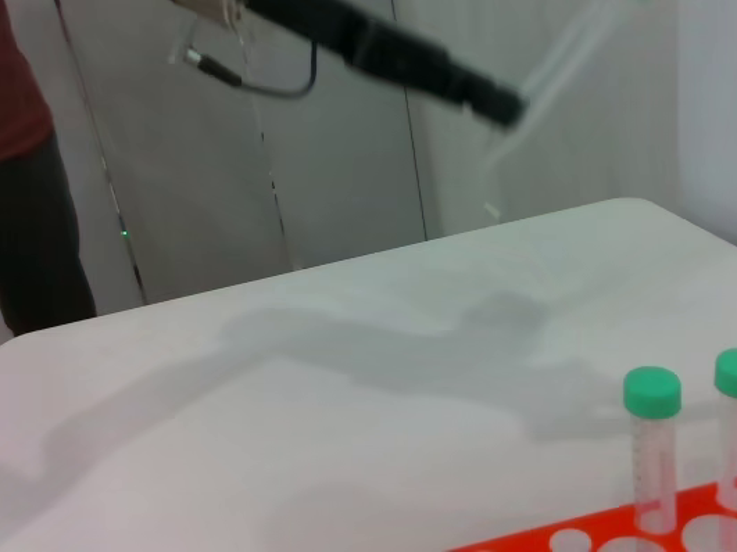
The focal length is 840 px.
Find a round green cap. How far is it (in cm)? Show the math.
Position in the image: (653, 389)
Endpoints: (623, 393), (680, 393)
Apparent size = 680 − 623 = 57 px
True size ≈ 2.5 cm
Distance = focal length × true size ÷ apparent size = 840 × 2.5 ÷ 57 = 36.8 cm
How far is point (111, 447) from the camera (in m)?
0.563
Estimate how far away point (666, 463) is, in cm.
39.8
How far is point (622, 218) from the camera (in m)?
0.866
